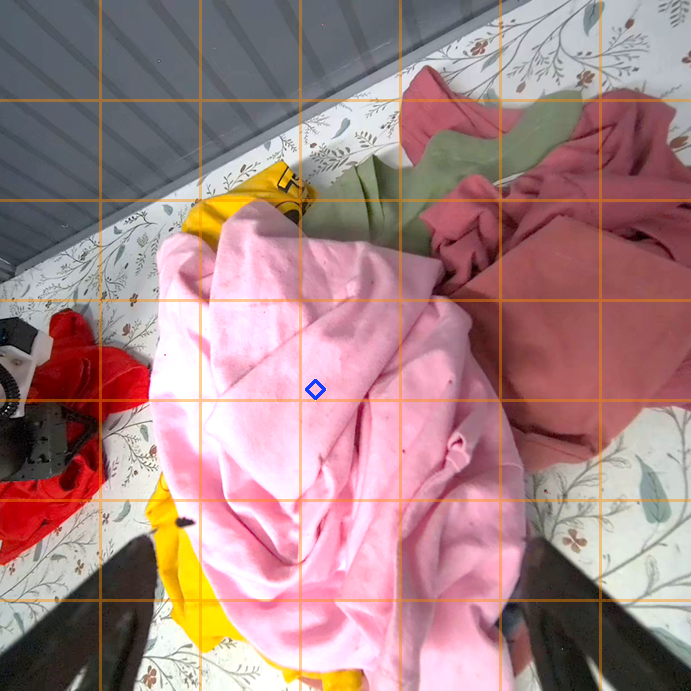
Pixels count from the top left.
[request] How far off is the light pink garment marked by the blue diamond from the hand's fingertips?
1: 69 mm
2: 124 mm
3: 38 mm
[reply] 2
